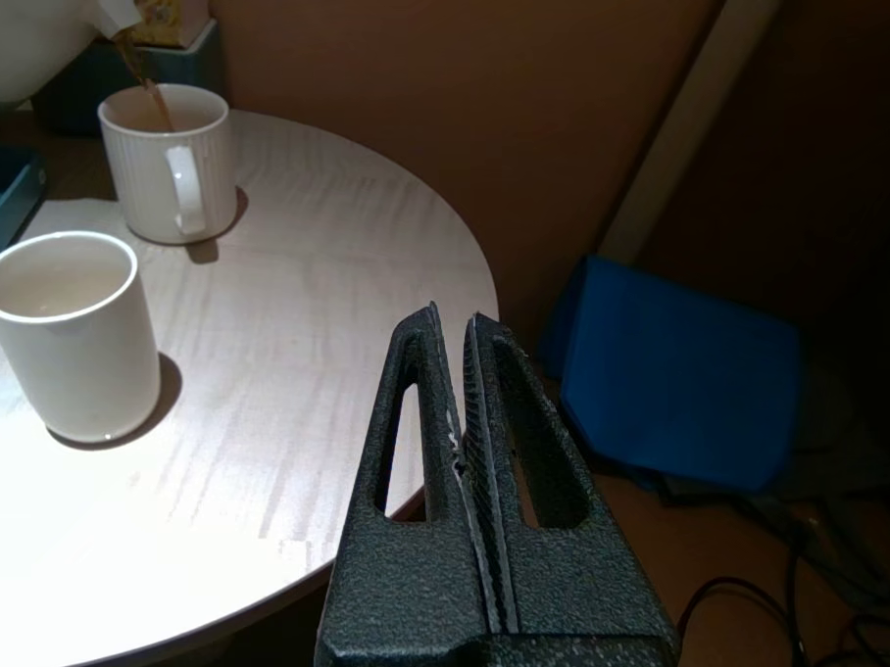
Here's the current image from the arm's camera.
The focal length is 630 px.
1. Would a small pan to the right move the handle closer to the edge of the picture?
Yes
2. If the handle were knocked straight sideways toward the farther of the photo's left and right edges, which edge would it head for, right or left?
Right
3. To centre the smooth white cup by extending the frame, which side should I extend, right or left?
Left
